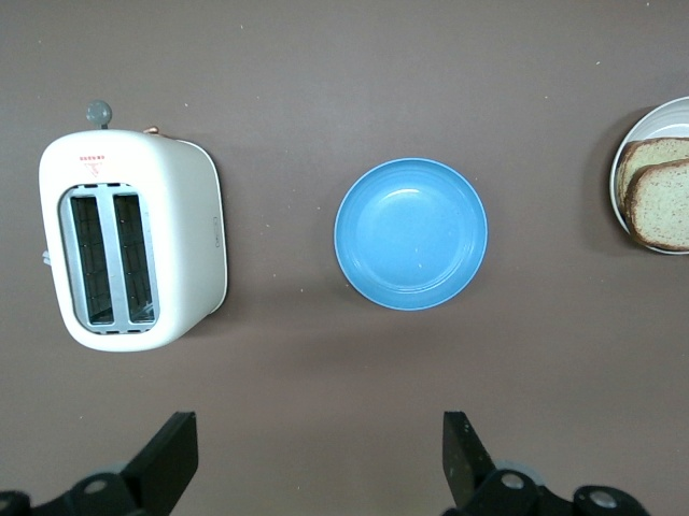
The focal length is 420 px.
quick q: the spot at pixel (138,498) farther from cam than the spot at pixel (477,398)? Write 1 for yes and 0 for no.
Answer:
0
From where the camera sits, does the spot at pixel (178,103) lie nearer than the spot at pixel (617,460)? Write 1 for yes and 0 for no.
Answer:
1
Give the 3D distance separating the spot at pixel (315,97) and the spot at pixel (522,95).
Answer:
~10.4 inches
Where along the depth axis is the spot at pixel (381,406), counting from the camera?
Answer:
~23.7 inches
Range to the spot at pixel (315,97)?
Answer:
~20.9 inches
